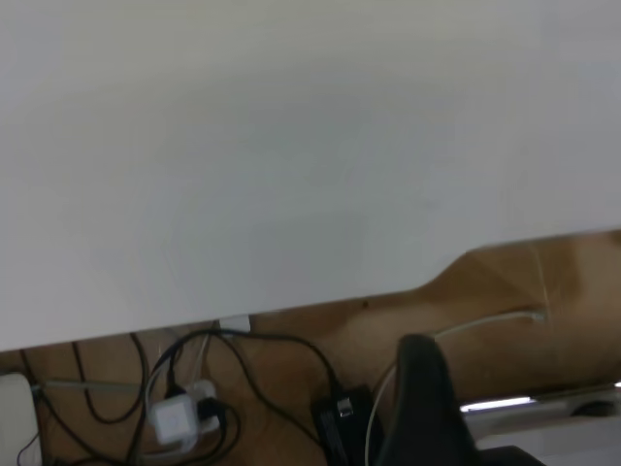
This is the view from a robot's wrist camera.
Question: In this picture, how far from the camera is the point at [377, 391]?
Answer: 124 cm

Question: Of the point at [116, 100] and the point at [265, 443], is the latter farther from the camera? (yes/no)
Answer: yes

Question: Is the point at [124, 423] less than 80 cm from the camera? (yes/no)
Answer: no

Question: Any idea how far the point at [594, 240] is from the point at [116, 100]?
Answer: 108 cm

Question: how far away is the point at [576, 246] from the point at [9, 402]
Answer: 124 cm

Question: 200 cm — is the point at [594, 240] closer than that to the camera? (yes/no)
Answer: yes

